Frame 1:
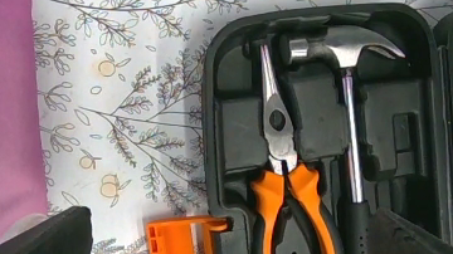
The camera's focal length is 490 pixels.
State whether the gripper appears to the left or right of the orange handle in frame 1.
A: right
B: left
B
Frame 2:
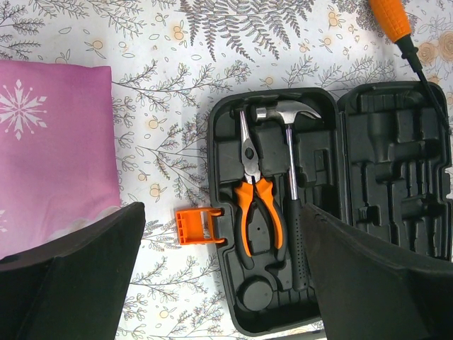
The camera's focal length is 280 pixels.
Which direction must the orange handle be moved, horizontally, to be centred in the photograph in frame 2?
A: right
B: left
B
